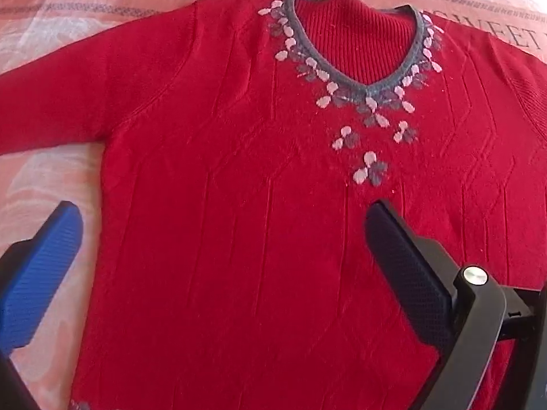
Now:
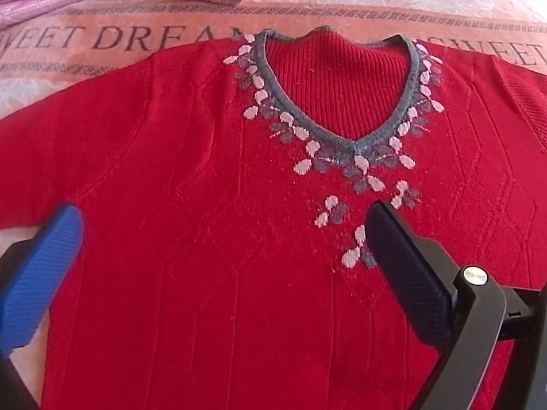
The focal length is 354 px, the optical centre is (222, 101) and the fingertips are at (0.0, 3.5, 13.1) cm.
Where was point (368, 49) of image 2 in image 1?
[382, 13]
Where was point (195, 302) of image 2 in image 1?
[234, 204]
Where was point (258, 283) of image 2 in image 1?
[286, 190]
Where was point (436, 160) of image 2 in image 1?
[432, 109]
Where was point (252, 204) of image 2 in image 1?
[282, 128]
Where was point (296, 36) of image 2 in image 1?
out of view
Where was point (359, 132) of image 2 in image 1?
[370, 79]
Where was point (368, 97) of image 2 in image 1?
[379, 53]
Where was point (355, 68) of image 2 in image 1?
[370, 28]
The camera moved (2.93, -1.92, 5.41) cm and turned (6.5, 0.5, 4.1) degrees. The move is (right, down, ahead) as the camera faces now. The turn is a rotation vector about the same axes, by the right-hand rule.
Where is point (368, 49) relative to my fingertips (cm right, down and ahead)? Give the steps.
Same point in image 1: (382, 13)
Lens distortion: too large to triangulate
Depth ≈ 30.6 cm
Right of the camera ≈ 13.5 cm
Down from the camera ≈ -4.9 cm
From the fingertips = (right, down, depth) - fingertips = (13.5, -4.9, 30.6) - (0.0, 3.5, 13.1) = (13.5, -8.4, 17.5) cm
Between the fingers? no
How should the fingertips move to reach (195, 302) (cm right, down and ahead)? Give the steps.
Same point in image 1: (234, 204)
Lens distortion: too large to triangulate
Depth ≈ 19.1 cm
Right of the camera ≈ -1.7 cm
Down from the camera ≈ 12.3 cm
From the fingertips = (right, down, depth) - fingertips = (-1.7, 12.3, 19.1) - (0.0, 3.5, 13.1) = (-1.7, 8.8, 6.0) cm
Between the fingers? no
